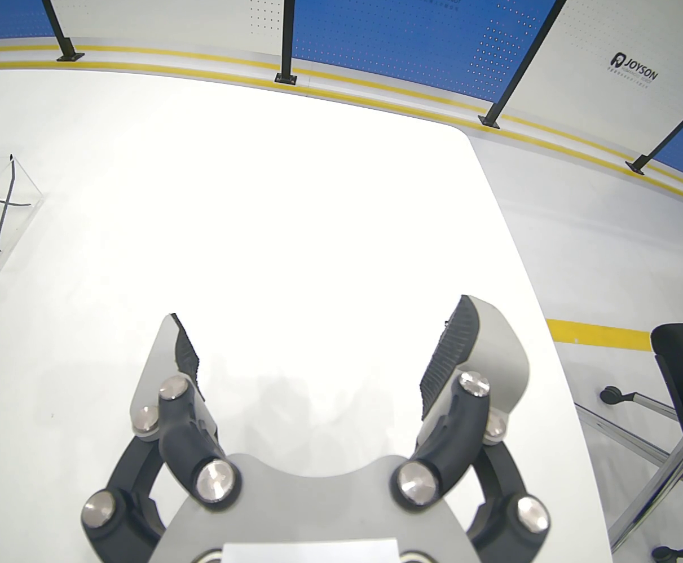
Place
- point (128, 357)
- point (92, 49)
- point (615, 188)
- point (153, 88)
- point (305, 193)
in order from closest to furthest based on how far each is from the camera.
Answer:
point (128, 357), point (305, 193), point (153, 88), point (92, 49), point (615, 188)

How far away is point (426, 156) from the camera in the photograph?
0.384 meters

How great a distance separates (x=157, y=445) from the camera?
0.249 ft

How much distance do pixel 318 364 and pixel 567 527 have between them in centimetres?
20.1

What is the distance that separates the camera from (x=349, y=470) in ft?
0.565

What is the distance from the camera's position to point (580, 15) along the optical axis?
4.735ft

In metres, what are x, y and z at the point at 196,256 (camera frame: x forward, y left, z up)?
(0.231, 0.126, 0.022)

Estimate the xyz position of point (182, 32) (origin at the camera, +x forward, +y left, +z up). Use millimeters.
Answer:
(1537, 990, 1556)

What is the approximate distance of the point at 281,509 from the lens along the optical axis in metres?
0.056

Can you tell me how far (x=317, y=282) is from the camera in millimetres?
241

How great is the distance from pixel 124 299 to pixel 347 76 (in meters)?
2.210

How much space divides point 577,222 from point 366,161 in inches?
72.61

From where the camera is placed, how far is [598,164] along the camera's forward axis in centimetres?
204.7

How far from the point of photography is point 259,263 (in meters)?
0.239

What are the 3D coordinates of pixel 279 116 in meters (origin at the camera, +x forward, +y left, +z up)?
(0.373, 0.088, 0.232)

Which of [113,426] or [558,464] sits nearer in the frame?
[113,426]

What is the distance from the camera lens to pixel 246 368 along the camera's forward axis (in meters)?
0.192

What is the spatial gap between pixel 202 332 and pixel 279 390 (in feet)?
0.234

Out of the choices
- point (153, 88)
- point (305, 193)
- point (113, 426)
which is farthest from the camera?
point (153, 88)

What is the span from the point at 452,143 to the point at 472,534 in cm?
46.6

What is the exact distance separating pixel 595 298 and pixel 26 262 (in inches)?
71.56

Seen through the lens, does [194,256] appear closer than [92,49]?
Yes

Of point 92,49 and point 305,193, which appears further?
point 92,49
